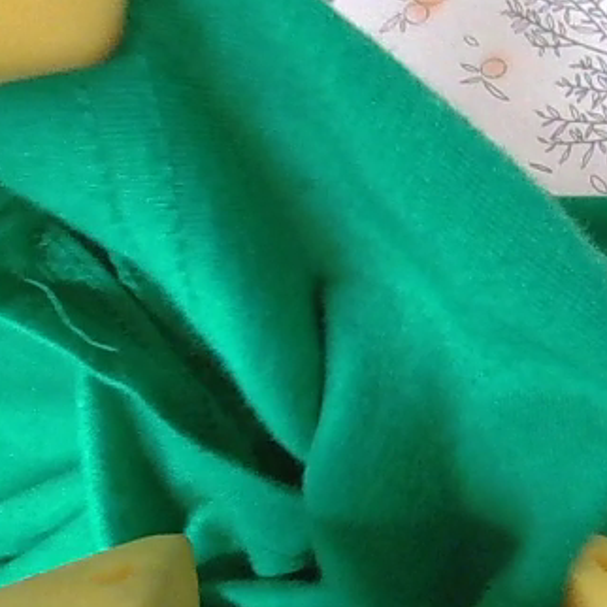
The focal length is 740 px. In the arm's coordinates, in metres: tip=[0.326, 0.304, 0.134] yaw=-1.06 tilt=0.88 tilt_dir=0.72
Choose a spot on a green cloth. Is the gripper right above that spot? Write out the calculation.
Green cloth: pixel (232, 296)
Going straight down, the gripper lands at: (467, 587)
Offset right in the image ~ -0.008 m
Offset up in the image ~ 0.026 m
Image right, in the arm's axes = (cos(yaw), sin(yaw)) = (cos(-1.06), sin(-1.06)) = (0.489, -0.872)
Image up, in the arm's axes = (-sin(yaw), cos(yaw)) = (0.872, 0.489)
Move = offset right * image right + offset up * image up = -0.008 * (0.489, -0.872) + 0.026 * (0.872, 0.489) = (0.019, 0.020) m
Target = tip + move = (0.326, 0.304) + (0.019, 0.020) = (0.345, 0.324) m
Length of the move = sqrt(0.019**2 + 0.020**2) = 0.028 m
Lined up (within 0.02 m)? 0.028 >= 0.02, so no
